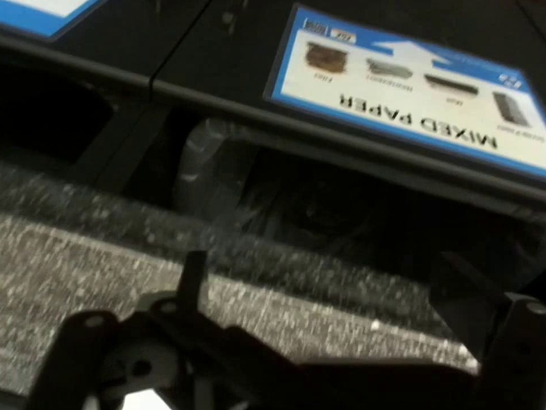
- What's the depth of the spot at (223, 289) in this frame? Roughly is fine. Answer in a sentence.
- From the lens, the spot at (223, 289) is about 0.21 m away.
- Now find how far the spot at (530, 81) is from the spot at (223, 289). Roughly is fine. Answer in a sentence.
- The actual distance between the spot at (223, 289) and the spot at (530, 81) is close to 0.49 m.
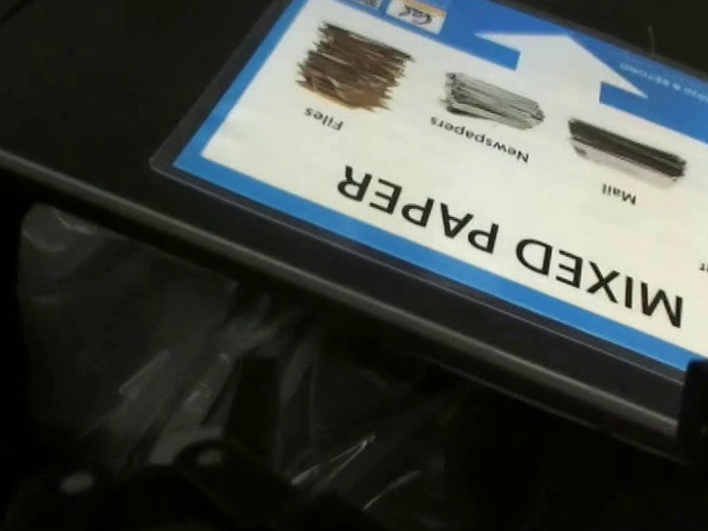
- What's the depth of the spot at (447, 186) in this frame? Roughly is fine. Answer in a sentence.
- From the lens, the spot at (447, 186) is about 0.31 m away.
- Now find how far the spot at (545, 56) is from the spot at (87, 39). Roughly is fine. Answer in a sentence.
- The actual distance between the spot at (87, 39) and the spot at (545, 56) is close to 0.23 m.
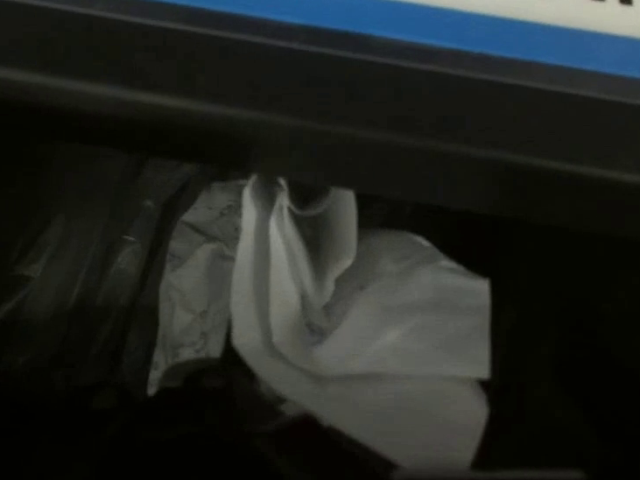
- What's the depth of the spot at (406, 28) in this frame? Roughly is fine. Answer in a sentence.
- From the lens, the spot at (406, 28) is about 0.13 m away.
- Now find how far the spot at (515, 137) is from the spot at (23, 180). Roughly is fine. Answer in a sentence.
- The actual distance between the spot at (23, 180) and the spot at (515, 137) is close to 0.30 m.
